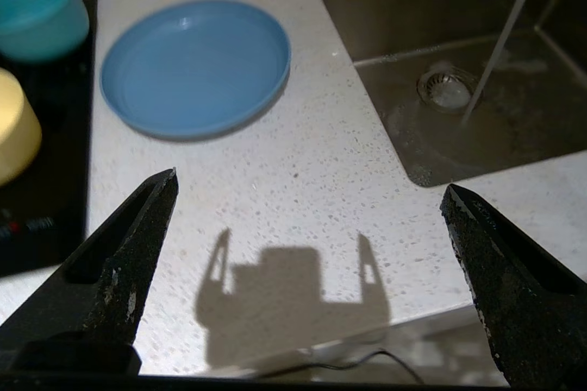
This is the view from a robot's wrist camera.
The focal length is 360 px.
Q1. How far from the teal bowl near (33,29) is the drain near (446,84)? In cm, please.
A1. ~65.9 cm.

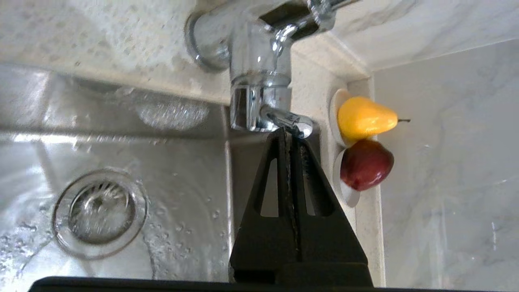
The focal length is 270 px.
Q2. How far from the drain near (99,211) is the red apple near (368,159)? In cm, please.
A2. ~41.4 cm.

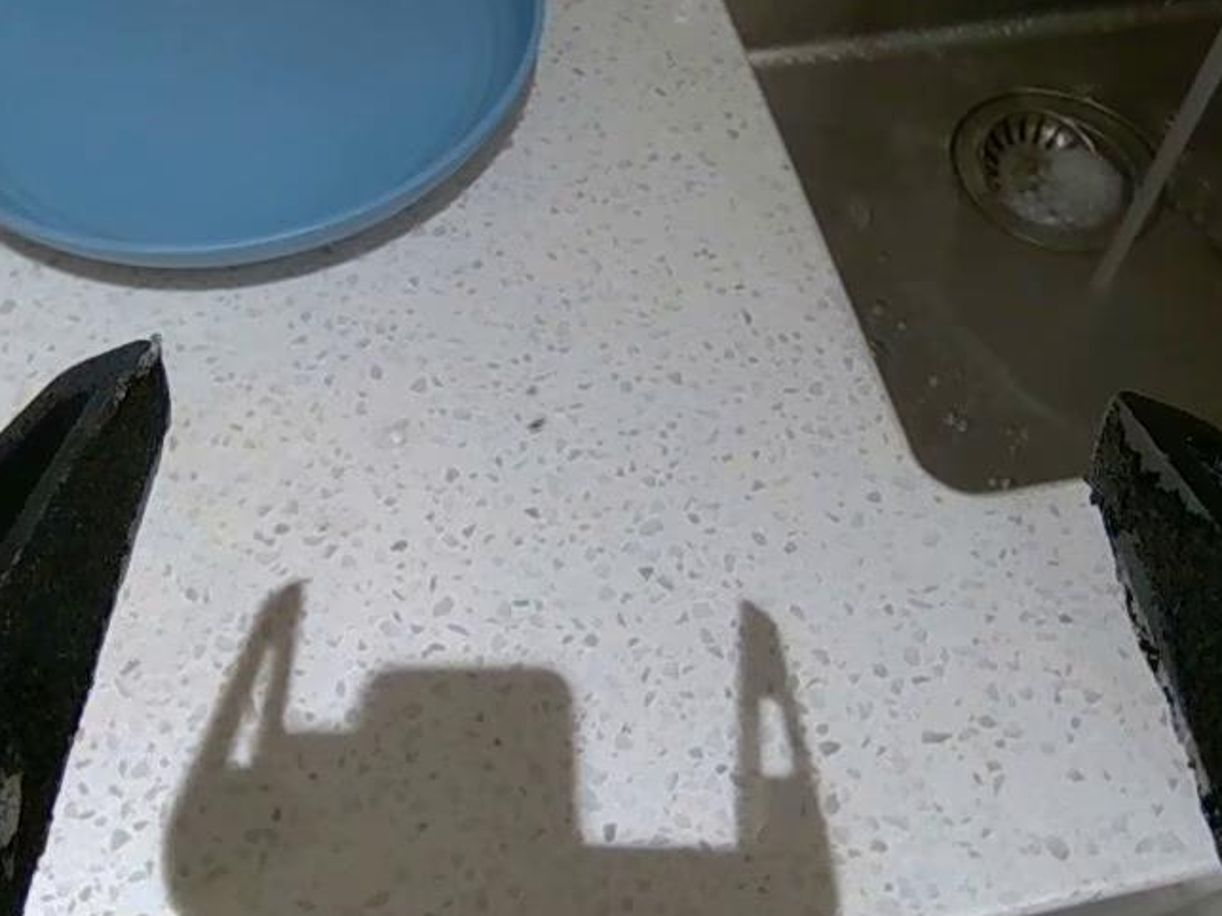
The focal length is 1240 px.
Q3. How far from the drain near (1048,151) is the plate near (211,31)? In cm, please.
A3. ~50.9 cm.

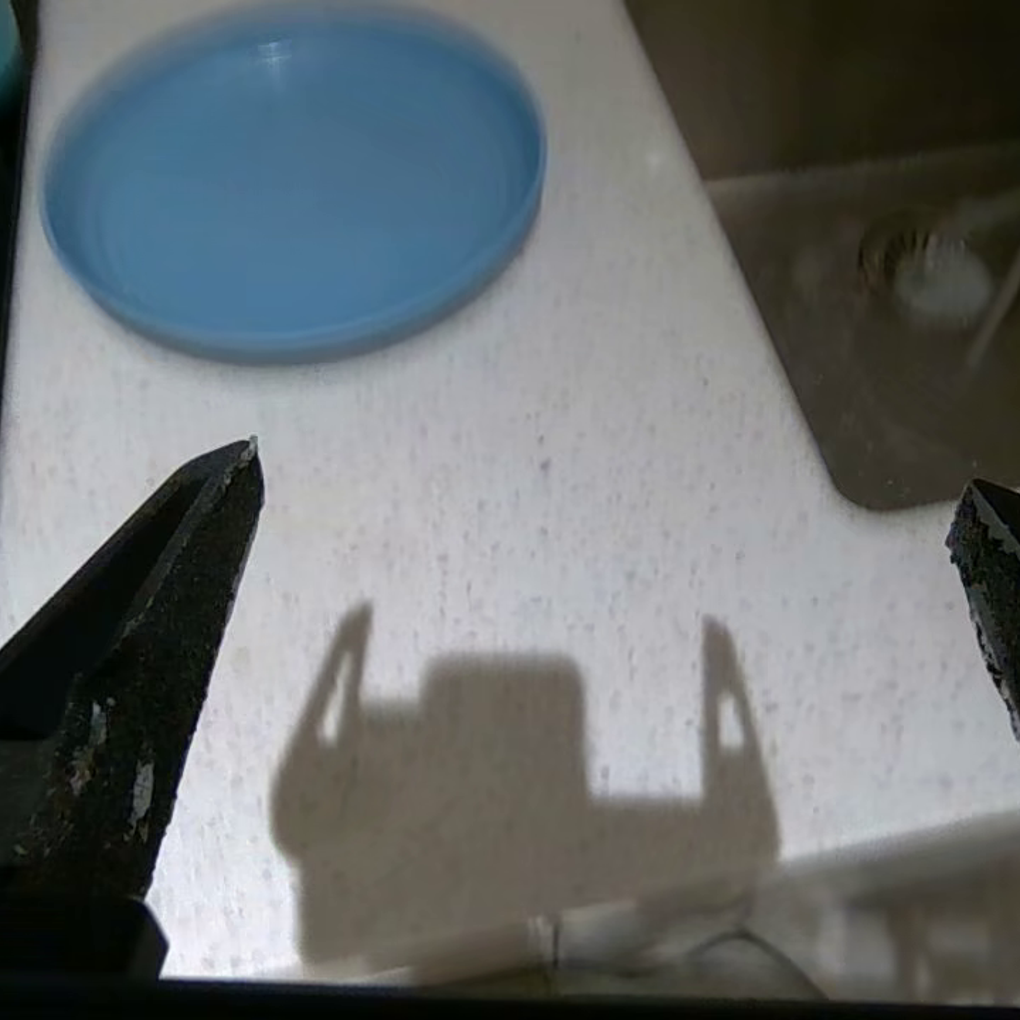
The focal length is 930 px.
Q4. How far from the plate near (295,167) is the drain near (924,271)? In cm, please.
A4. ~49.4 cm.

